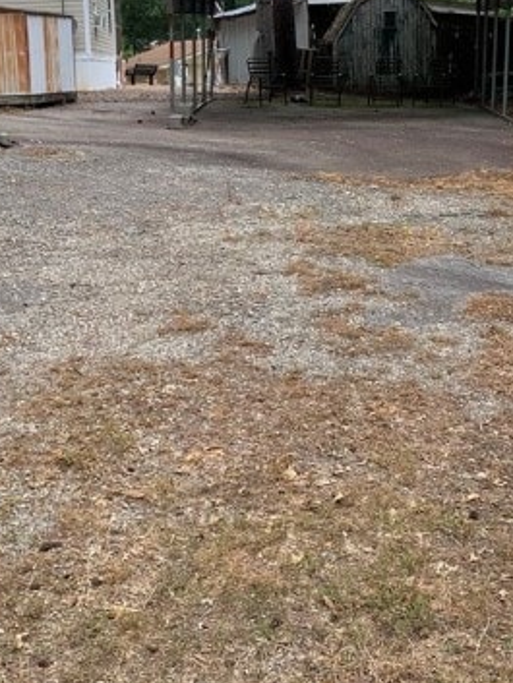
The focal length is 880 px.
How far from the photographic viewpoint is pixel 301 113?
15300 mm

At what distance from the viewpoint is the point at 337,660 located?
2126mm

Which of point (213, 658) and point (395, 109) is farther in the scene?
point (395, 109)

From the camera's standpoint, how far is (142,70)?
105ft

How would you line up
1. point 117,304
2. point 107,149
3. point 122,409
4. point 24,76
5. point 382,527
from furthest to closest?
point 24,76
point 107,149
point 117,304
point 122,409
point 382,527

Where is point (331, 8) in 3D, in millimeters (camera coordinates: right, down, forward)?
(2214, -9707, 24591)

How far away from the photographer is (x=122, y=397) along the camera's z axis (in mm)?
3530

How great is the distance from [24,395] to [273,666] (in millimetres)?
1814

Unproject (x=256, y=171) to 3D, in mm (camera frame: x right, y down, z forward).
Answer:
(-2, -1777, 8956)

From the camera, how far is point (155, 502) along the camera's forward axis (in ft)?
9.14

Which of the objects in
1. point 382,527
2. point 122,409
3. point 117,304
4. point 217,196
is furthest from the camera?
point 217,196

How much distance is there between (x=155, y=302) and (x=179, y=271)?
62 centimetres

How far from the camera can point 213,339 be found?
4172 millimetres

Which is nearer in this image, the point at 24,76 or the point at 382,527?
the point at 382,527

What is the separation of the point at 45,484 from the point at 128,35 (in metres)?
61.2

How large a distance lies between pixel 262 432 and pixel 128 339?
116 cm

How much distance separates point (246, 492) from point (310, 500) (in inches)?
8.0

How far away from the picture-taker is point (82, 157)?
927cm

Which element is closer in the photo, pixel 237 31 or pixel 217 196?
pixel 217 196

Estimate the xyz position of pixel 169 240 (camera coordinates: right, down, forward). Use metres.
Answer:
(-0.60, -0.70, 5.96)

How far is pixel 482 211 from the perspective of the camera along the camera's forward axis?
7.12 metres

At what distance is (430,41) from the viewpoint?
1997 centimetres

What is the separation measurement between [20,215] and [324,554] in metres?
4.78
